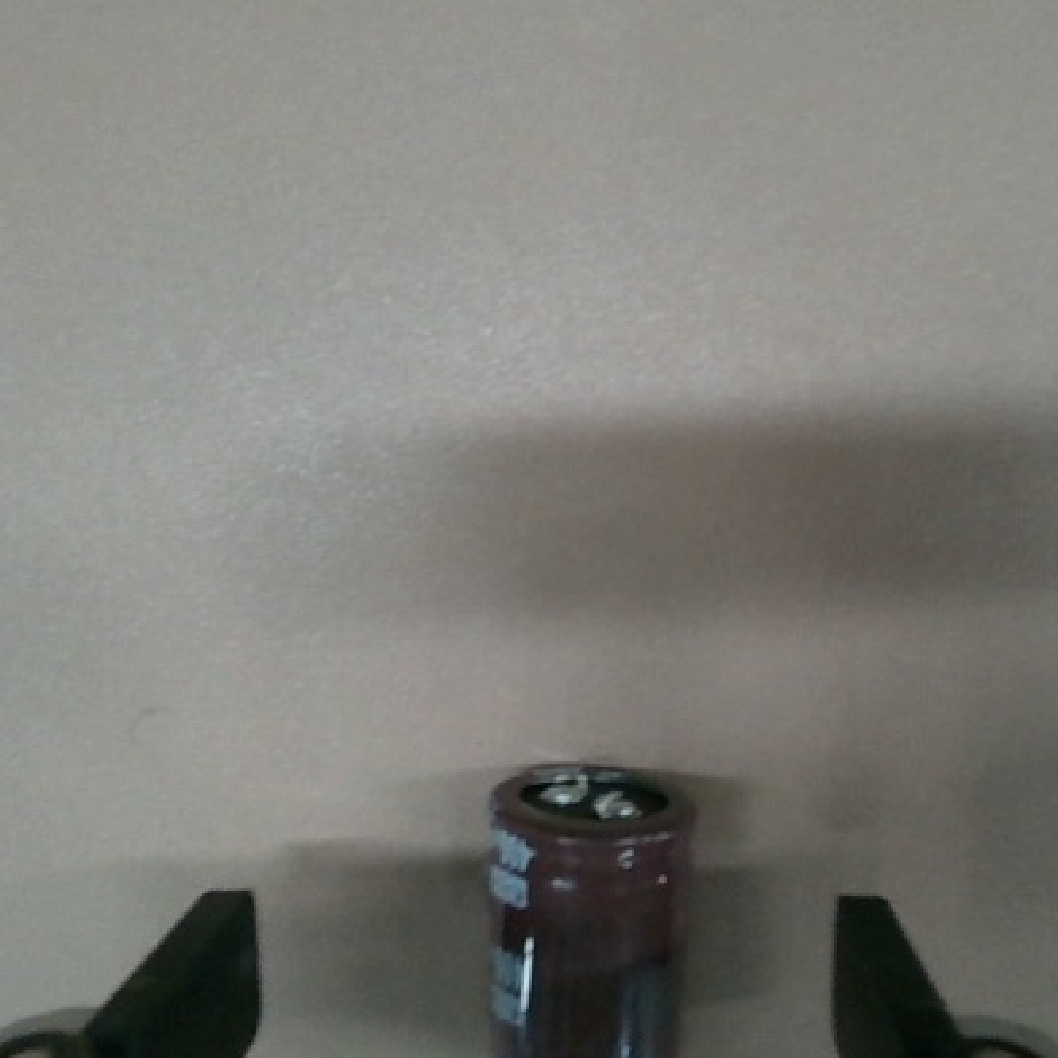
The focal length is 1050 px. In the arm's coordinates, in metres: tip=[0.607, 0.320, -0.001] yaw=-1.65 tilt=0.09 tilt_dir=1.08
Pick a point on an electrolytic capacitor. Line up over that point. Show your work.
Electrolytic capacitor: pixel (581, 986)
Where the gripper would land: (544, 957)
Offset right in the image ≈ 0.009 m
Offset up in the image ≈ 0.005 m (measured parallel to the ground, though from here the point appears below the landing spot)
Image right, in the arm's axes = (cos(yaw), sin(yaw)) = (cos(-1.65), sin(-1.65)) = (-0.079, -0.997)
Image up, in the arm's axes = (-sin(yaw), cos(yaw)) = (0.997, -0.079)
Move = offset right × image right + offset up × image up = 0.009 × (-0.079, -0.997) + 0.005 × (0.997, -0.079) = (0.004, -0.009) m
Target = tip + move = (0.607, 0.320) + (0.004, -0.009) = (0.611, 0.311) m
Length of the move = √(0.004² + (-0.009)²) = 0.010 m
Lined up before the move (within 0.02 m)? 0.010 < 0.02, so yes
